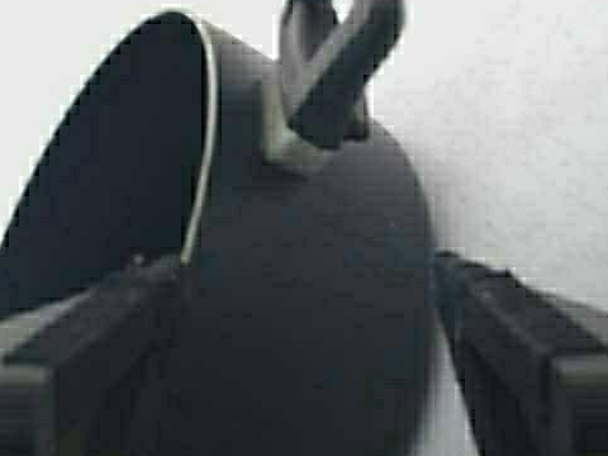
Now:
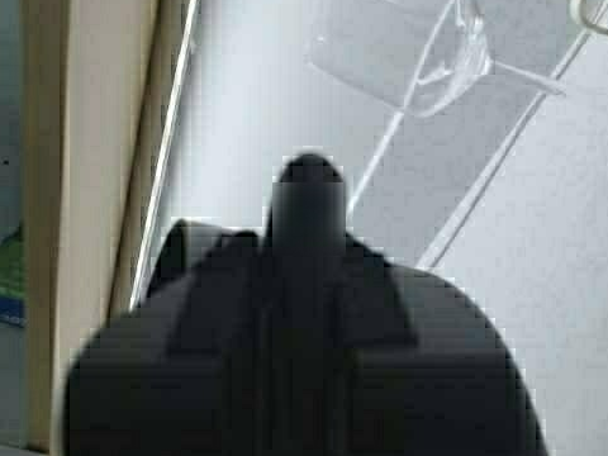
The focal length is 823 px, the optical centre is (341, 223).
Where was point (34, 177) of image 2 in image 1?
out of view
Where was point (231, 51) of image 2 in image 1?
out of view
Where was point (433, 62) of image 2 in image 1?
out of view
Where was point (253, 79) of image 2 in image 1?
out of view
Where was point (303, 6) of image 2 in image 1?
out of view
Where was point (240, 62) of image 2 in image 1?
out of view
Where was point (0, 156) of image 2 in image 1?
out of view
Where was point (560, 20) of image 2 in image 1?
out of view
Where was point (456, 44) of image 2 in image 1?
out of view
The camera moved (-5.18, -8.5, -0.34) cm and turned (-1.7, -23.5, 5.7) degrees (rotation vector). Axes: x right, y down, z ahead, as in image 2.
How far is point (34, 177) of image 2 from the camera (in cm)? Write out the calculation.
Same point in image 1: out of view, so can't triangulate
Estimated depth ≈ 37.5 cm
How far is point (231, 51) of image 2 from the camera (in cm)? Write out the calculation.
Same point in image 1: out of view, so can't triangulate
Estimated depth ≈ 69.3 cm
